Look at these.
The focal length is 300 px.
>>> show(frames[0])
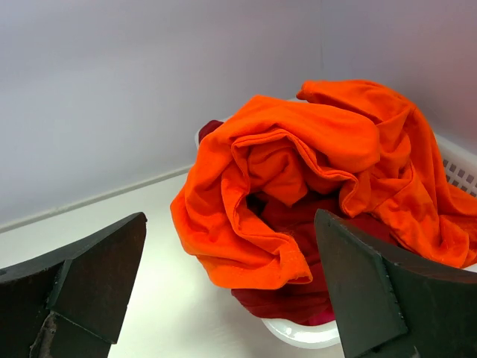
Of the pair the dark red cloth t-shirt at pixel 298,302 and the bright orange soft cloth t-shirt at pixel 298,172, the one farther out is the bright orange soft cloth t-shirt.
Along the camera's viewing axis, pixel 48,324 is 75 millimeters out.
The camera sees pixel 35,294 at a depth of 70 millimeters.
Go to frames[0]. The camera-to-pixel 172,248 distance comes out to 417 millimeters.
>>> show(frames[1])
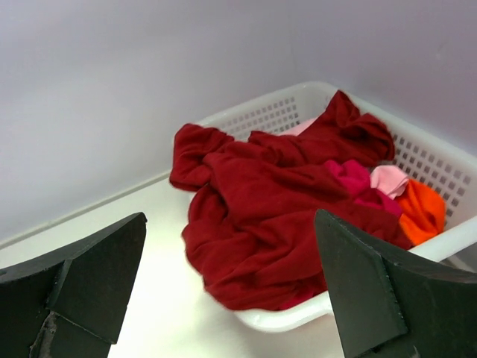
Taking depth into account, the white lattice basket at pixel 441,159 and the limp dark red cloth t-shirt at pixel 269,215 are 193 millimeters apart.
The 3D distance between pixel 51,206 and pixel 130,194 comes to 158 millimeters.
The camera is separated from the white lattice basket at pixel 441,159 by 302 millimeters.
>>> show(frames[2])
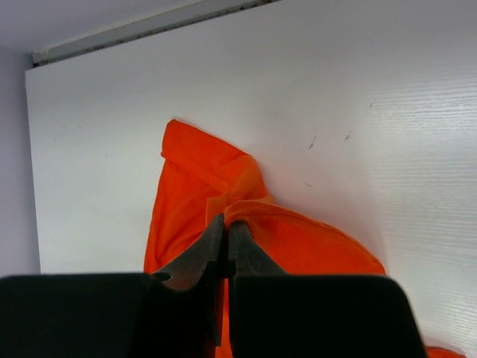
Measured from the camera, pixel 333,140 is 370 millimeters away.
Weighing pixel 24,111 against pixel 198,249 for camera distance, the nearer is pixel 198,249.
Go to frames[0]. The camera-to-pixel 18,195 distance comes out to 527 millimeters.
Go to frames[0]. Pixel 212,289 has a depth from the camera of 355 millimeters.
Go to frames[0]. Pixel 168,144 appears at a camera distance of 559 millimeters.
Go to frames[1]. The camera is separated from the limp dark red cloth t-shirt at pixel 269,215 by 263 millimeters.
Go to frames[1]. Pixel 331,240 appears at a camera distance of 126 millimeters.
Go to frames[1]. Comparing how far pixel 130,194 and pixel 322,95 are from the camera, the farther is pixel 130,194.
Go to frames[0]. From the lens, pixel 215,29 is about 475 millimeters away.
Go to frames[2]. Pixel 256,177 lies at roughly 410 millimeters from the camera.
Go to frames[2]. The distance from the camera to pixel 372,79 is 345 millimeters.
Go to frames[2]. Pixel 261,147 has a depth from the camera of 415 millimeters.
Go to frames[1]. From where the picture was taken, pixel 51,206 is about 559 millimeters away.
